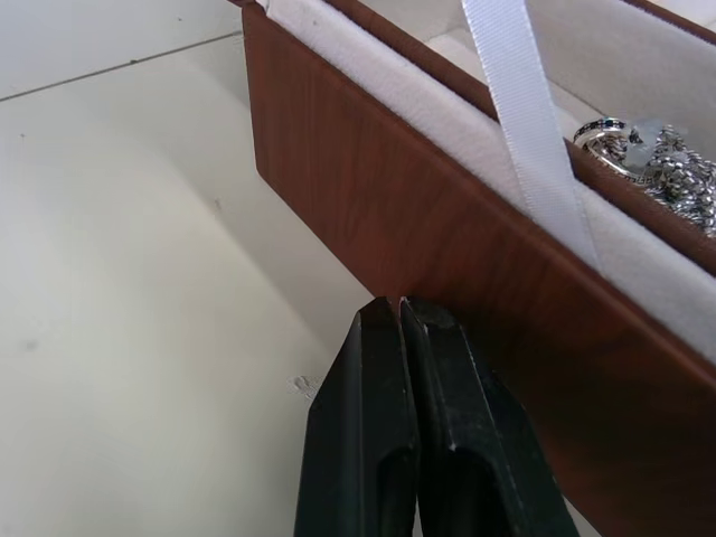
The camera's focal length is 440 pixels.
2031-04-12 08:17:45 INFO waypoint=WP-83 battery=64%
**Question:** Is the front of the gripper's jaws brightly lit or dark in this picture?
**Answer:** Mostly dark and shadowed

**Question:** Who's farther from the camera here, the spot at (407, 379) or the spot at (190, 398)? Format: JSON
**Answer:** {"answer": "spot at (190, 398)"}

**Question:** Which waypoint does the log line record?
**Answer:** WP-83

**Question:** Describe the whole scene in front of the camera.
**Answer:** A reddish-brown, wood-patterned box with a pale soft lining sits open on an off-white surface. A white ribbon runs across its edge, and a ring and a heap of silvery chain lie inside. Dark gripper jaws reach in from the bottom of the view, close to the side of the box.

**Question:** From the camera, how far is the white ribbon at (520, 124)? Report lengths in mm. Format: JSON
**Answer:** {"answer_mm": 65}

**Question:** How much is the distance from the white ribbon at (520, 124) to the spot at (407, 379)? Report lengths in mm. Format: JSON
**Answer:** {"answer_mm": 41}

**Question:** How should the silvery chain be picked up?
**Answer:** Gently, lifting slowly to avoid tangling

